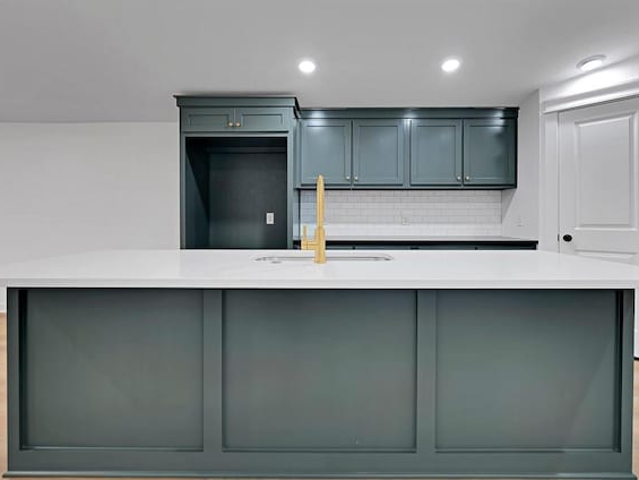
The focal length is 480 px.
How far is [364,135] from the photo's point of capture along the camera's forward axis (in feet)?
15.4

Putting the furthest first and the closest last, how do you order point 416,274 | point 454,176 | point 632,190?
point 454,176 → point 632,190 → point 416,274

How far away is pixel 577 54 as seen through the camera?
143 inches

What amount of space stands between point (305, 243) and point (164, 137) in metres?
3.56

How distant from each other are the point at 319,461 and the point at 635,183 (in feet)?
10.7

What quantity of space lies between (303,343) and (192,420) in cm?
51

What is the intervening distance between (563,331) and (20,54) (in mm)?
4221

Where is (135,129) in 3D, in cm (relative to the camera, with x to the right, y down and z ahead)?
(-201, -120, 527)

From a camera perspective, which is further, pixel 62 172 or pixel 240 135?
pixel 62 172

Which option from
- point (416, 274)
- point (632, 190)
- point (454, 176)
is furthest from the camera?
point (454, 176)

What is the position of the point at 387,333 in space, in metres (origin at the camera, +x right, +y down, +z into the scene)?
(0.26, 0.36, 1.84)

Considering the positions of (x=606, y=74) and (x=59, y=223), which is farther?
(x=59, y=223)

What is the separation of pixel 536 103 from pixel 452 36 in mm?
1271

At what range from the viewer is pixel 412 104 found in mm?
4575

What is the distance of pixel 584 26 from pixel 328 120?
2.23 meters

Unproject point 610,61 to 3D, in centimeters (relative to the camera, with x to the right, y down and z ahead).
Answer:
(223, -137, 369)

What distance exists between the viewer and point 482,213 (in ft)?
16.5

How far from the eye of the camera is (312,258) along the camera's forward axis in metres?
2.53

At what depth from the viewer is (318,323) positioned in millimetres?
1848

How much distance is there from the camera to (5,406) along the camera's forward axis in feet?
8.69

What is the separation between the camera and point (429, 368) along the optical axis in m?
1.81

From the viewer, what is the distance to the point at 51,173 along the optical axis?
5.33 m
